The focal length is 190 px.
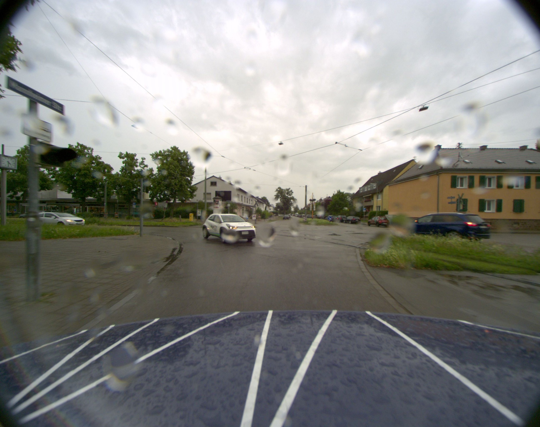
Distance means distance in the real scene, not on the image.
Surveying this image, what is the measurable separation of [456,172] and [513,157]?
35.9 ft

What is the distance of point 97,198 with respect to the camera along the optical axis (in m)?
33.6

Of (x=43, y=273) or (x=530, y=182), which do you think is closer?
(x=43, y=273)

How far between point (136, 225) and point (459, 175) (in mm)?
35900

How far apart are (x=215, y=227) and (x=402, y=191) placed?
29.7m

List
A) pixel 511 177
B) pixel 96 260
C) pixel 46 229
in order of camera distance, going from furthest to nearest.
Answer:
1. pixel 511 177
2. pixel 46 229
3. pixel 96 260

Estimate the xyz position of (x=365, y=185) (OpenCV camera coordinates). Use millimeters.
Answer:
(25543, -8155, 51087)

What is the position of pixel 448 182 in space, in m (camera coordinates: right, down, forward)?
(20.34, -3.81, 21.79)

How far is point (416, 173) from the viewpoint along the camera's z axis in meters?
26.4

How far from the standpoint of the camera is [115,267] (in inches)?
235

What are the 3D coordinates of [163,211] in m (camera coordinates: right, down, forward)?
(-21.32, -0.78, 37.54)

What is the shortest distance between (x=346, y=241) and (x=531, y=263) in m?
6.48

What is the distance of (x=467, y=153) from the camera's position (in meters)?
25.3

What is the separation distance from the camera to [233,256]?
23.9 feet

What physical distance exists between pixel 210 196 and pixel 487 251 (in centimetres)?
4114

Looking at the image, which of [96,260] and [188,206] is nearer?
[96,260]

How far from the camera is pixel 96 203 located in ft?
131

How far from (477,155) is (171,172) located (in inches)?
1694

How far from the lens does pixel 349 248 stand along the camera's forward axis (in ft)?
29.3

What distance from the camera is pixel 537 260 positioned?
5.70m

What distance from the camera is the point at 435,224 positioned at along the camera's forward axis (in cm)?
1187

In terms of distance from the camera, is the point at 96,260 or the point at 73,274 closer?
the point at 73,274

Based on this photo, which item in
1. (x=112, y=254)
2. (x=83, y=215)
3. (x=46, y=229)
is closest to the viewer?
(x=112, y=254)
